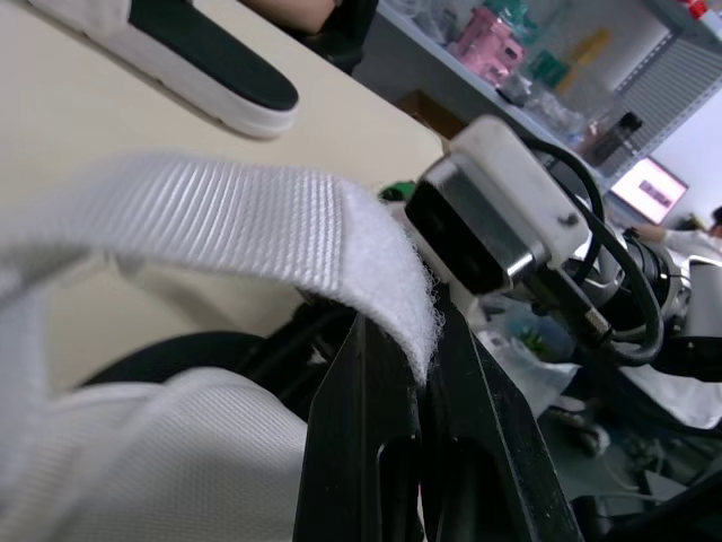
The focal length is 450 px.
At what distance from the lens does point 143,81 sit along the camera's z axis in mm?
284

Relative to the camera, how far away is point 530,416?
0.063 m

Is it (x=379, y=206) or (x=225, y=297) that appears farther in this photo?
(x=225, y=297)

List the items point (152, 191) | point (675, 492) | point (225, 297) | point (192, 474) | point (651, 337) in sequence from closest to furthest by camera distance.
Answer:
point (152, 191)
point (192, 474)
point (651, 337)
point (225, 297)
point (675, 492)

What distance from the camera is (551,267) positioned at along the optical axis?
12.3cm

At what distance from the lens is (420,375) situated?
65mm

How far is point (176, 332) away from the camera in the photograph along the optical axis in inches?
7.05

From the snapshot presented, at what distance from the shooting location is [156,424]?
0.344 feet

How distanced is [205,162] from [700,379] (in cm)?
29.4

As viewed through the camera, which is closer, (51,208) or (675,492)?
(51,208)

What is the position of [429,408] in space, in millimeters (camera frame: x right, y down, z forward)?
(9, 19, 64)

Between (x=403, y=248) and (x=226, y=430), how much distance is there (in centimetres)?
6.8

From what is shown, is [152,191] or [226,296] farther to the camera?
[226,296]

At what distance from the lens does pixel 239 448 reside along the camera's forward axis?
11.0cm

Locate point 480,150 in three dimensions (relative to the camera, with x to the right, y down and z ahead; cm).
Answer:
(3.1, -3.2, 11.9)

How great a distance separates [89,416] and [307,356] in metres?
0.071

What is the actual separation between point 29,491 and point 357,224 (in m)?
0.090

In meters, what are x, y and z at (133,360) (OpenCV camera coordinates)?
(-0.076, 0.029, 0.145)

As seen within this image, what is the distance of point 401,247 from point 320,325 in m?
0.090

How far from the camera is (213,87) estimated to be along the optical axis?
0.976 ft

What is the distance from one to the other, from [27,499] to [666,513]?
1.855 feet

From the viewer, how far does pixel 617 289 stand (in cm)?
23.4

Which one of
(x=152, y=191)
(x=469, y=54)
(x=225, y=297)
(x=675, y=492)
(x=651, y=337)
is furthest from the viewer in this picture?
(x=469, y=54)
